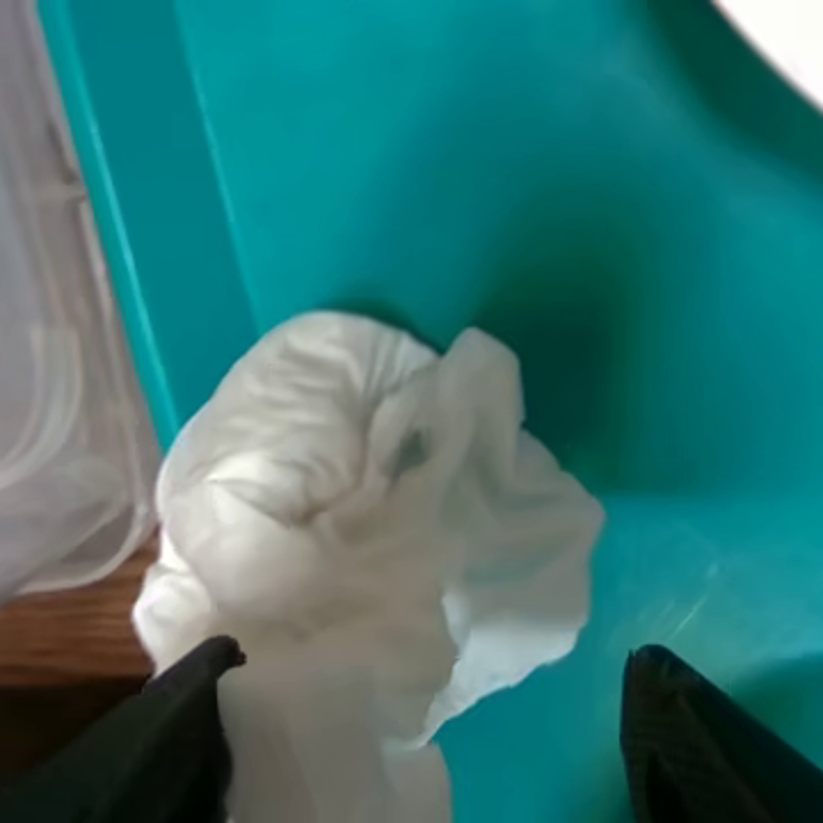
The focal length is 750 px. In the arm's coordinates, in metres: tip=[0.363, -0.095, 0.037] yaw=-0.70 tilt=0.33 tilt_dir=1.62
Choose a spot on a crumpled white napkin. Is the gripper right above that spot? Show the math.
Crumpled white napkin: at (371, 526)
Where the gripper would land: (437, 664)
Error right in the image ≈ -0.011 m
Error up in the image ≈ 0.015 m
Image right, in the arm's axes = (cos(yaw), sin(yaw)) = (cos(-0.70), sin(-0.70)) = (0.765, -0.644)
Image up, in the arm's axes = (-sin(yaw), cos(yaw)) = (0.644, 0.765)
Move = error right * image right + error up * image up = -0.011 * (0.765, -0.644) + 0.015 * (0.644, 0.765) = (0.001, 0.019) m
New position = tip + move = (0.363, -0.095) + (0.001, 0.019) = (0.364, -0.076) m
Distance to move = sqrt(0.001^2 + 0.019^2) = 0.019 m
Lined up (within 0.02 m)? 0.019 < 0.02, so yes
